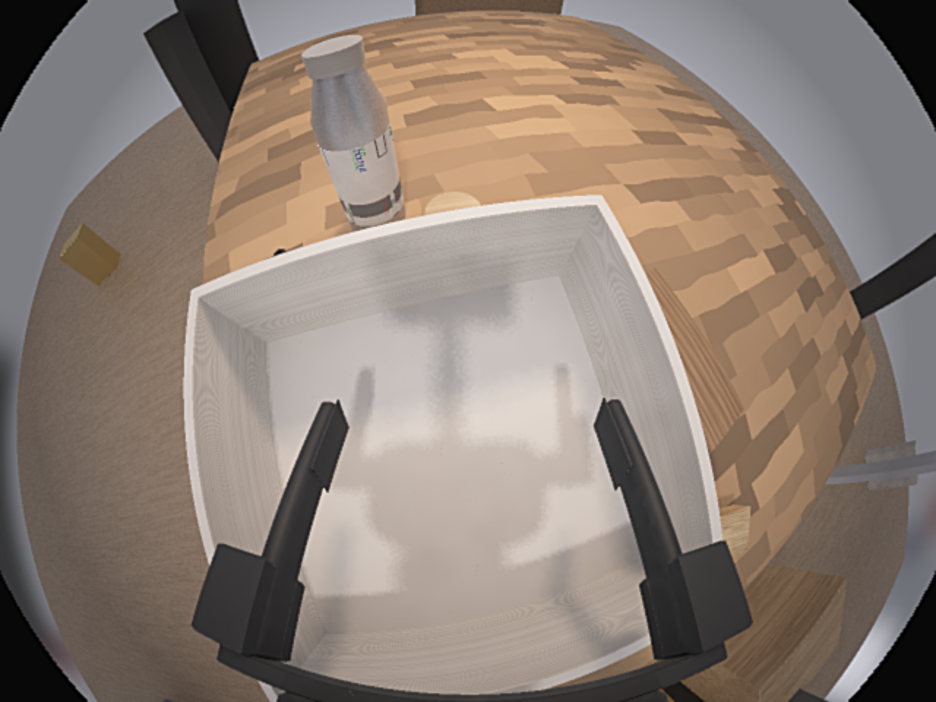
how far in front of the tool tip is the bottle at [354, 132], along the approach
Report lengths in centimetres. The approach depth from the fingertips to the bottle at [354, 132] is about 8.4cm.
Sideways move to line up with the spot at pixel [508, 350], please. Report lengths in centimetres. The sideways correction needed to align the end effector with the spot at pixel [508, 350] is 2.3cm to the right.
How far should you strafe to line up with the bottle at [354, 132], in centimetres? Lining my fingers up with the bottle at [354, 132] takes a sideways move of 5.9cm to the left.
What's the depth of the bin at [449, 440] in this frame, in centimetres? The depth of the bin at [449, 440] is 17.5cm.
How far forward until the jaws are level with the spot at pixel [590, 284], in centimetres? The along-axis distance from the fingertips to the spot at pixel [590, 284] works out to 7.6cm.
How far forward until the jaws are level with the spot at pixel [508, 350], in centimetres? Counting only the direction the gripper points, the spot at pixel [508, 350] is ahead of the jaw tips by 7.2cm.
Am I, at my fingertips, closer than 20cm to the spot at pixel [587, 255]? yep
